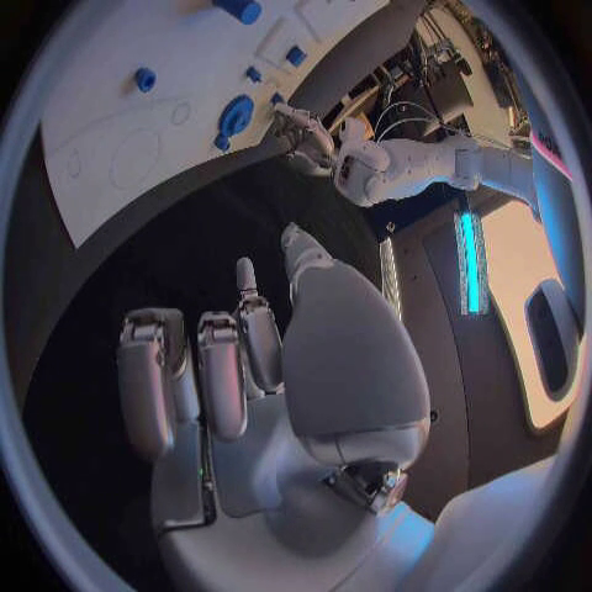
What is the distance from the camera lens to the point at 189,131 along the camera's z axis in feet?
0.476

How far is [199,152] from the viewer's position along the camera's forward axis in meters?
0.194

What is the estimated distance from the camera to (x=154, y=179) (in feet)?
0.504

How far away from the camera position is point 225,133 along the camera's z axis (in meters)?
0.193

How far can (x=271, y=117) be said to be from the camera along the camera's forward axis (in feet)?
0.896

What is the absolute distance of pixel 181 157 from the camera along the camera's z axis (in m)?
0.171
